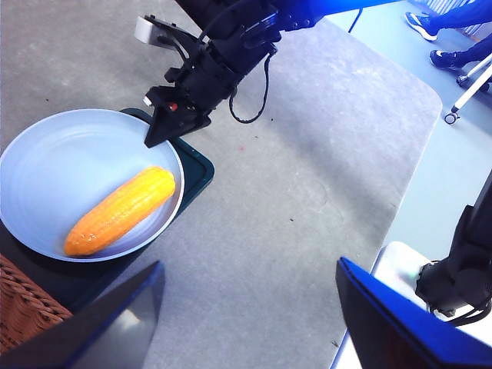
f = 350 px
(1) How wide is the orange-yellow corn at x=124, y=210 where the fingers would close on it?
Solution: Approximately 46 millimetres.
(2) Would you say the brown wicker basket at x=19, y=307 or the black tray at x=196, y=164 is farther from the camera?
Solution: The black tray.
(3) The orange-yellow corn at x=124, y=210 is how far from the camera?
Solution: Approximately 391 millimetres.
